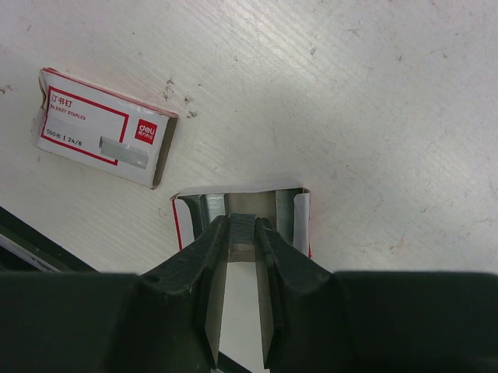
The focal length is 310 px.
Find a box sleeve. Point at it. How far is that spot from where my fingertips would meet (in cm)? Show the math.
Where the fingertips would meet: at (241, 224), depth ≈ 14.9 cm
Box sleeve: at (105, 128), depth ≈ 14.8 cm
Forward = object depth - fingertip depth = 14.8 - 14.9 = -0.1 cm
Right of the fingertips ≈ -6.6 cm
Down from the fingertips ≈ -4.6 cm
Total distance = √(forward² + right² + down²) = √((-0.1)² + (-6.6)² + (-4.6)²) = 8.0 cm
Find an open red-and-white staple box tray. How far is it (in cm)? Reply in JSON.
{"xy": [292, 214], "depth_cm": 15.8}
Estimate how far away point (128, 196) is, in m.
0.170
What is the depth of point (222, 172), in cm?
16.2
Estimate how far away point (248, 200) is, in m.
0.164
